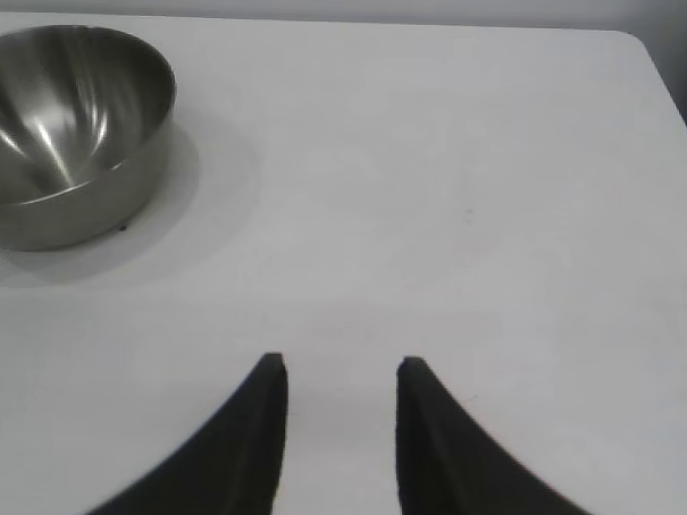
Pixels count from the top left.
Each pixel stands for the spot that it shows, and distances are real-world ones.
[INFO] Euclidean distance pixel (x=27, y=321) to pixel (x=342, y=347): 20.9 cm
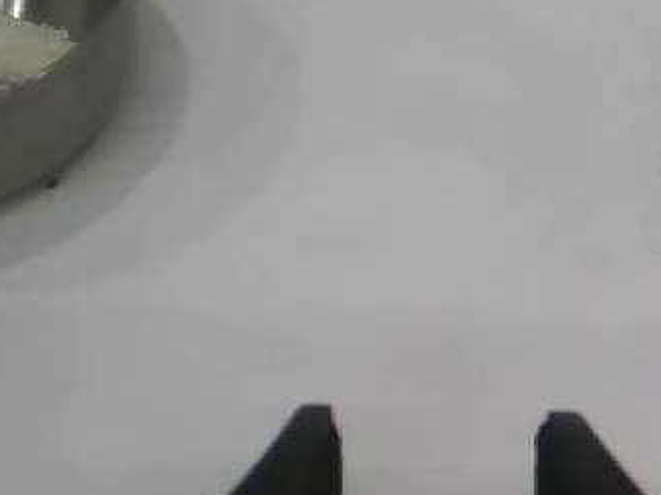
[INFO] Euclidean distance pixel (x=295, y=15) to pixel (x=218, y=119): 8.0 cm
